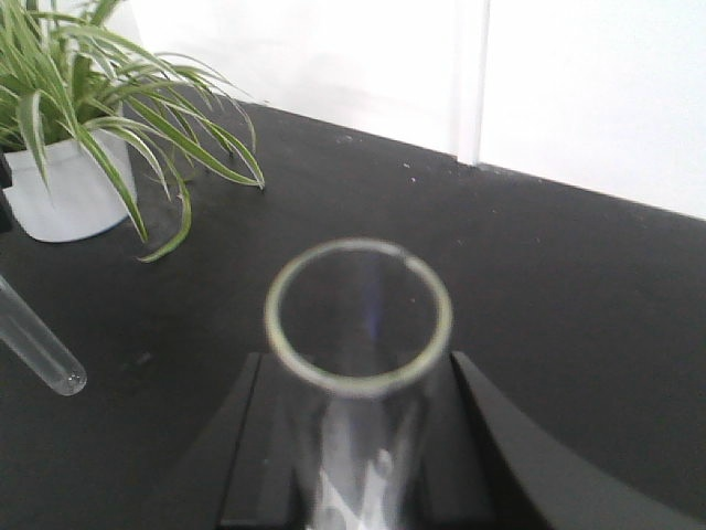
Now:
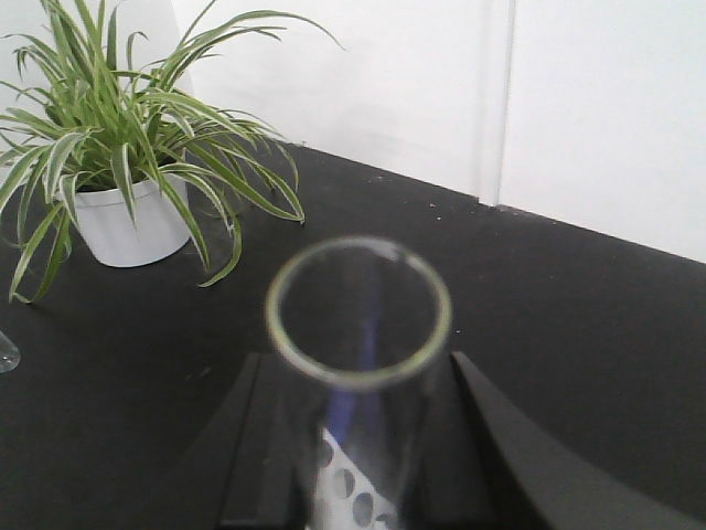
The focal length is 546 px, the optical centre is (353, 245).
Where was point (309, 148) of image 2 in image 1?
[270, 107]
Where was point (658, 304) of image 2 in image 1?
[656, 266]
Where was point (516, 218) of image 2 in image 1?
[498, 177]
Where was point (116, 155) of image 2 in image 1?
[25, 105]
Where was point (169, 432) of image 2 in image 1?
[99, 431]
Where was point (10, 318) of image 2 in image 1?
out of view
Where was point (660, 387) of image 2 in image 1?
[664, 359]
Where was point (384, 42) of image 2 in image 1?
out of view
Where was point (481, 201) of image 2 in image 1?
[459, 160]
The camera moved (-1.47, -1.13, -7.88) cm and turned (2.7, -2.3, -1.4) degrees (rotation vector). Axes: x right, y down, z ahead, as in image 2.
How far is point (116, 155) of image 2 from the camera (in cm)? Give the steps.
In image 1: (25, 105)
Lens distortion: small
With the camera's turn undone = (25, 105) rotated by (-2.7, 2.3, 1.4) degrees = (61, 128)
Disparity in x = 61 - 116 = -55 px
Pixels from centre = 61 - 353 = -292 px
Depth = (focal length * move right - pixels from centre * move ahead) / disparity = (546 * (-1.47) - (-292) * (-7.88)) / (-55) = (-802.62 - 2300.96) / (-55) = -3103.58 / (-55) = 56.4 cm
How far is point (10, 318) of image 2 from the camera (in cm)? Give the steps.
In image 1: out of view, so can't triangulate
Depth by eye ≈ 67.9 cm
